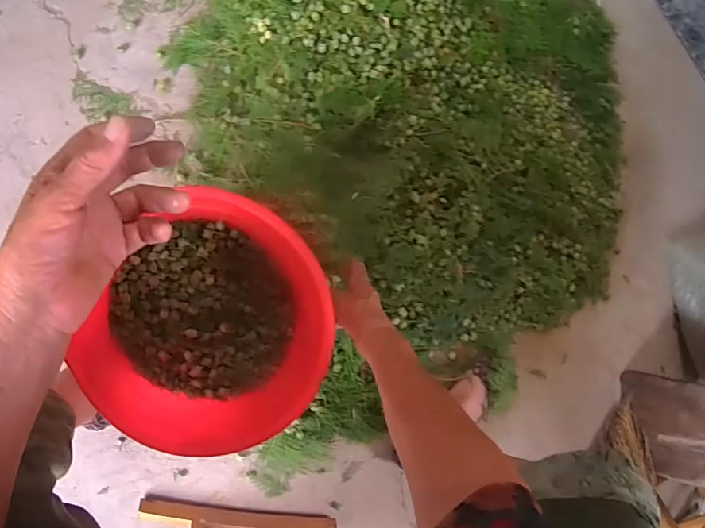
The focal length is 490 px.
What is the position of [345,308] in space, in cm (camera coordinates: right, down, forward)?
(-0.8, 5.1, 55.6)

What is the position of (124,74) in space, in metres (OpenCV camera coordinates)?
(-0.359, -0.298, 0.672)

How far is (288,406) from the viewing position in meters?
0.491

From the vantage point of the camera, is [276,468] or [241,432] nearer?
[241,432]

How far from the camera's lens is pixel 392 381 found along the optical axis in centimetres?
46.2

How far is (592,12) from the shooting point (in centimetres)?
82.7

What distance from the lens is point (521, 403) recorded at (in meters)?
0.856

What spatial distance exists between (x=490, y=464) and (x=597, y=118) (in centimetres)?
78.9

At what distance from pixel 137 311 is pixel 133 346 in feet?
0.150

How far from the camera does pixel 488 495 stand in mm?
322

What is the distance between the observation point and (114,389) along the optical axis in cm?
49.1

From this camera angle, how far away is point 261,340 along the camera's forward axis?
584 millimetres

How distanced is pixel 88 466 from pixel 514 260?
30.67 inches

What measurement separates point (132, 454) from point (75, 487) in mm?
124

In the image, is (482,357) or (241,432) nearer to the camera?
(241,432)

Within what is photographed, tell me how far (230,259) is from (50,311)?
346 millimetres

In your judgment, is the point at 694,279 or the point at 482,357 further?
the point at 694,279

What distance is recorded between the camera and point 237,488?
0.711 meters

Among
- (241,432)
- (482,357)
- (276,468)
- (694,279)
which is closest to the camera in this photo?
(241,432)

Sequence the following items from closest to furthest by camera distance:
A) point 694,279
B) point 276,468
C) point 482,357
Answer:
1. point 276,468
2. point 482,357
3. point 694,279

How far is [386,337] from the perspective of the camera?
0.523 meters

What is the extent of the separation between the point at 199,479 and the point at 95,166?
62.7 centimetres

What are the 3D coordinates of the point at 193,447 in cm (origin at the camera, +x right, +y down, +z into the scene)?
(-15.4, 18.7, 44.7)
